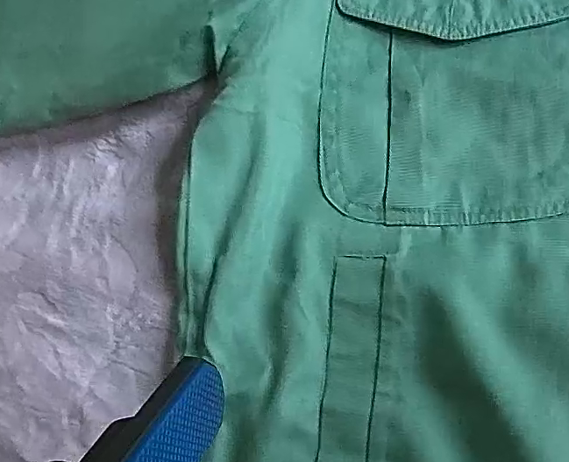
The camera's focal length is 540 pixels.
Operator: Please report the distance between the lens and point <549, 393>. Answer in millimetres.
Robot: 190
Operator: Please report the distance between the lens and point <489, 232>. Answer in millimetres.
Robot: 220
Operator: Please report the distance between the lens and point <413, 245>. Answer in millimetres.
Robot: 233
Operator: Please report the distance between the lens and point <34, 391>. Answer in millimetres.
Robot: 308
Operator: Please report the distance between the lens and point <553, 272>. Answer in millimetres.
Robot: 201
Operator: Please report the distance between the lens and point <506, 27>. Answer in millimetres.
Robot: 237
